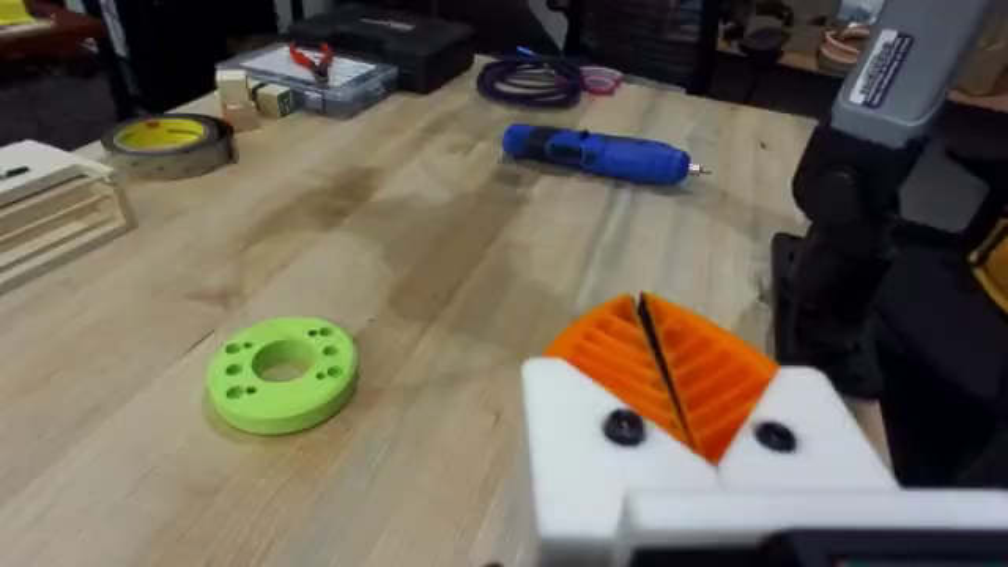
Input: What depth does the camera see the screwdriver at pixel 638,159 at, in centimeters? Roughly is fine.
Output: roughly 61 centimeters
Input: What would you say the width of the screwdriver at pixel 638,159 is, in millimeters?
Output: roughly 43 millimeters
